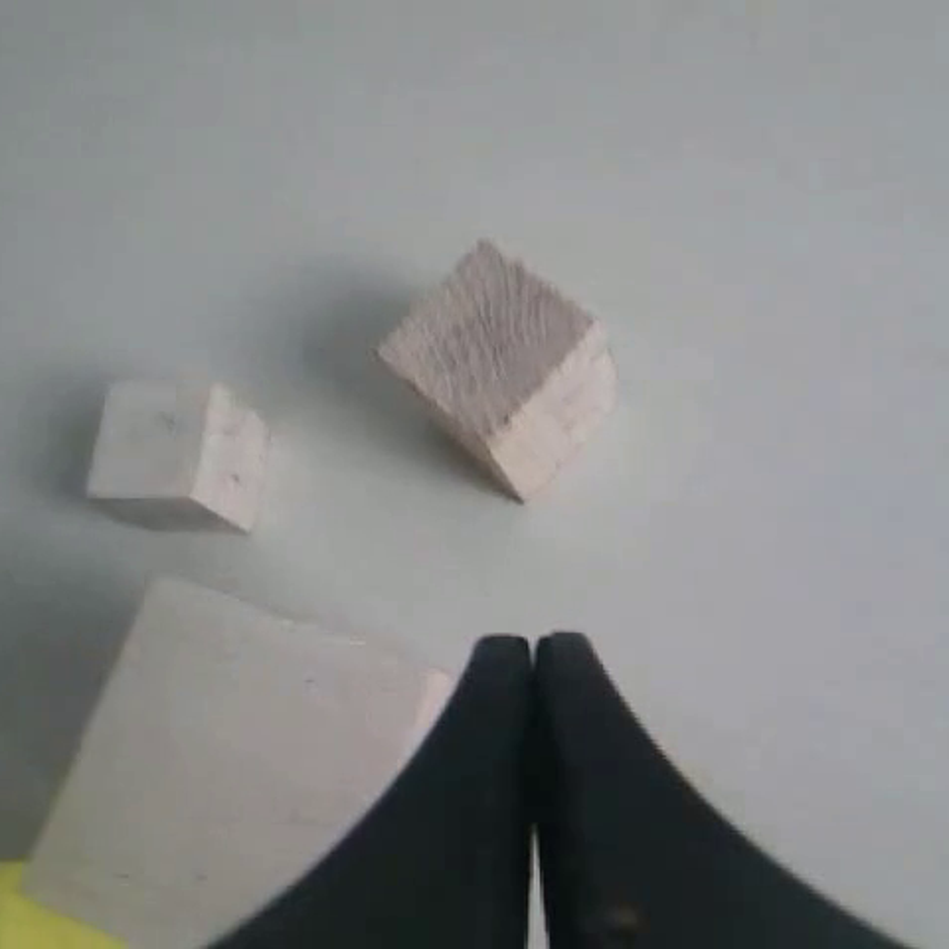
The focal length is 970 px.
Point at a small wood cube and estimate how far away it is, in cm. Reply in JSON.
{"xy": [505, 356], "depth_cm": 28.8}
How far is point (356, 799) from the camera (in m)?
0.22
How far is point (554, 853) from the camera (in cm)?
8.9
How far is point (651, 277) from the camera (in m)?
0.34
